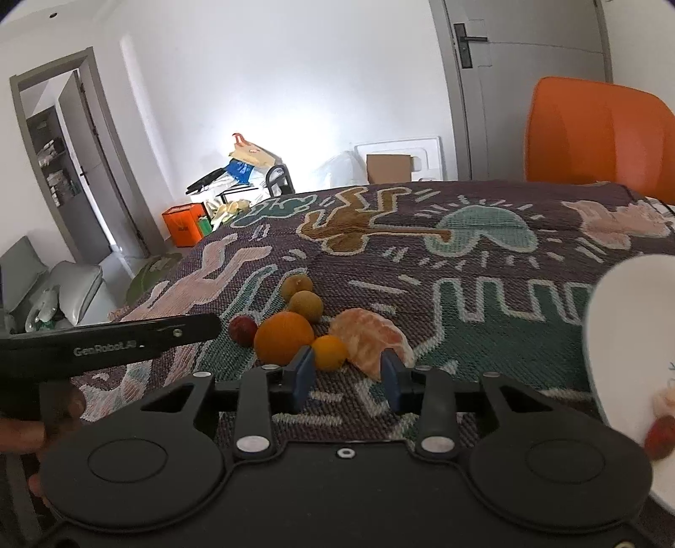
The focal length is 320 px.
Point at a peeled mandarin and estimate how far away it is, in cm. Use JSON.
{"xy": [371, 337], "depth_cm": 20.6}
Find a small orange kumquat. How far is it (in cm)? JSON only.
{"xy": [329, 352], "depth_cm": 20.4}
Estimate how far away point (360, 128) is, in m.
1.58
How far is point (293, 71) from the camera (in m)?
1.47
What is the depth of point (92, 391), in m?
0.23
